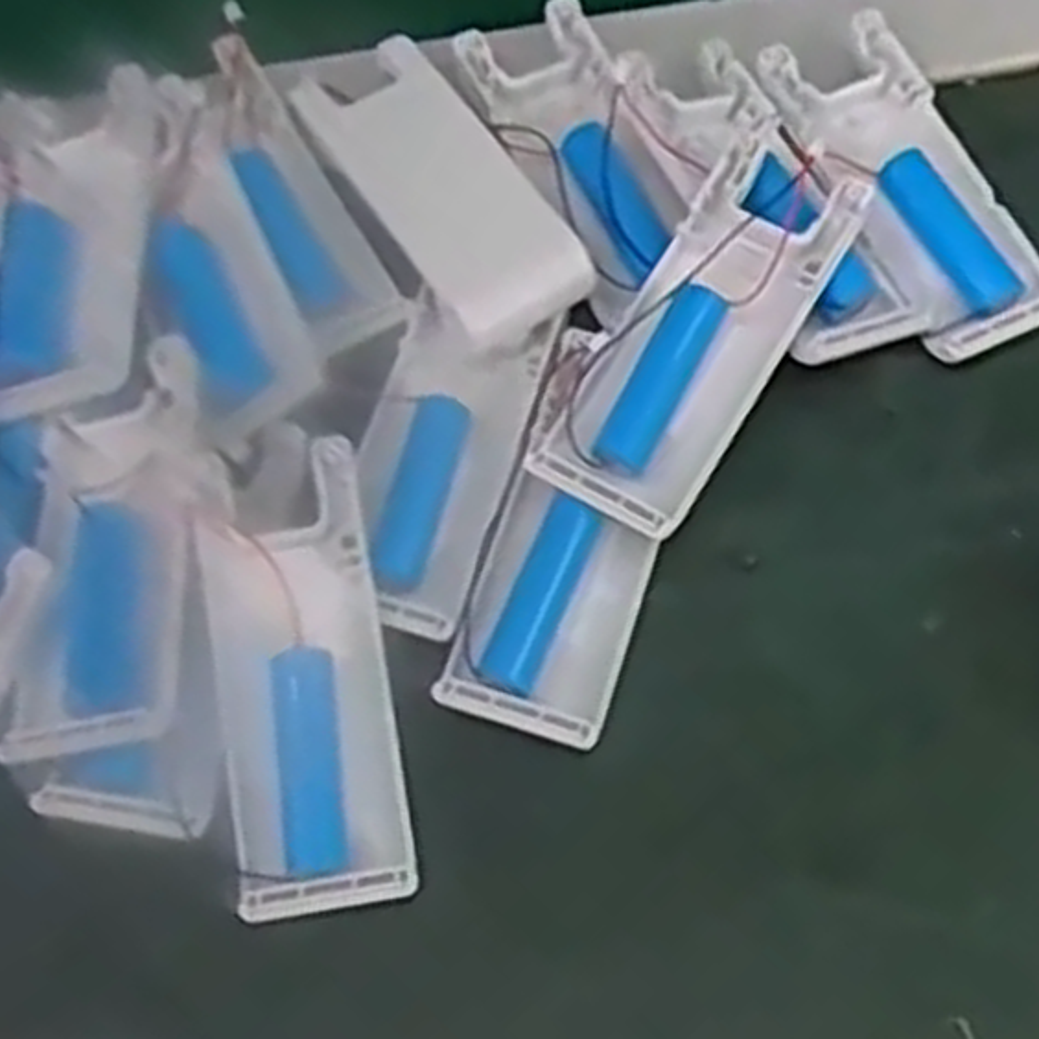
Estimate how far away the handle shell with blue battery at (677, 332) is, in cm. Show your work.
Endpoints: (773, 128), (552, 487)
Physical size ≈ 10.3 cm
Size in the image = √((773 − 552)² + (487 − 128)²) = 422 px
Focal length ≈ 1440 px
Depth = focal length × physical size / size in the image = 1440 × 10.3 / 422 = 35.1 cm
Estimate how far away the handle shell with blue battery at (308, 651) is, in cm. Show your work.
Endpoints: (311, 442), (375, 901)
Physical size ≈ 10.5 cm
Size in the image = √((375 − 311)² + (901 − 442)²) = 463 px
Depth = focal length × physical size / size in the image = 1440 × 10.5 / 463 = 32.7 cm
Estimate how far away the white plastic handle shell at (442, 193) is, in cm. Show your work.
Endpoints: (306, 77), (514, 345)
Physical size ≈ 8.9 cm
Size in the image = √((514 − 306)² + (345 − 77)²) = 339 px
Depth = focal length × physical size / size in the image = 1440 × 8.9 / 339 = 37.8 cm
